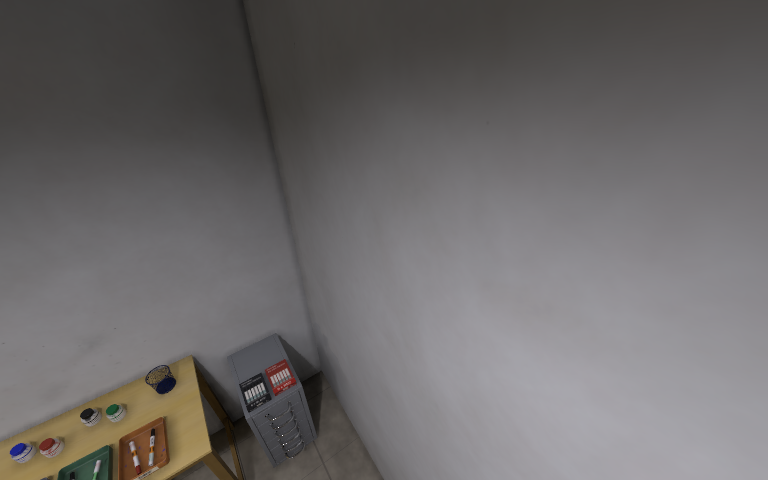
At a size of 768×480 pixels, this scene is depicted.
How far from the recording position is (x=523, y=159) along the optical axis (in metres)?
0.371

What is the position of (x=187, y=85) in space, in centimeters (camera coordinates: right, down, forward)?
(-66.7, -52.4, 102.0)

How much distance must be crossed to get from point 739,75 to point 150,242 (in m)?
1.528

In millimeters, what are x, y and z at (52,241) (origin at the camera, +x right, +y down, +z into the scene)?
(-1116, 5, 1012)

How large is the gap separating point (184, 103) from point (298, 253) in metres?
0.806

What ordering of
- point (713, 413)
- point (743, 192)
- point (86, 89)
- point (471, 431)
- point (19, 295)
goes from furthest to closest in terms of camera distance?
1. point (19, 295)
2. point (86, 89)
3. point (471, 431)
4. point (713, 413)
5. point (743, 192)

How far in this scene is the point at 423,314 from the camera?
2.317 feet

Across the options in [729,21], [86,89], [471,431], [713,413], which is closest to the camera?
[729,21]

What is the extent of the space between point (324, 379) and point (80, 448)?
129.1 centimetres

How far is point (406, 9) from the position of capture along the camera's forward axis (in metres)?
0.443

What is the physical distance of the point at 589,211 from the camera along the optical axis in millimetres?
328

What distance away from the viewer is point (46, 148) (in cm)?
90.1

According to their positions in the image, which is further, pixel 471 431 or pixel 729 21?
pixel 471 431

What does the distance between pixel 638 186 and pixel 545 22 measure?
18.7 centimetres

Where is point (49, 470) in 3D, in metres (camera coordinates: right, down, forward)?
(-1.267, 0.873, 1.138)

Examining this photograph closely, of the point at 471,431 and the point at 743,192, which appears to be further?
the point at 471,431

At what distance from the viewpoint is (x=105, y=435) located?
123.5 cm

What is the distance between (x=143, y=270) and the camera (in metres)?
1.219

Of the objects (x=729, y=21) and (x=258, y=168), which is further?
(x=258, y=168)

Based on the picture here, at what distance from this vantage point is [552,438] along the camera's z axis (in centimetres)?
49.2

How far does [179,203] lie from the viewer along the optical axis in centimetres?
117.7

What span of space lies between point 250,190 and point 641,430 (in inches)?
54.28

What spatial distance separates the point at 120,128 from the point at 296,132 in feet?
1.851
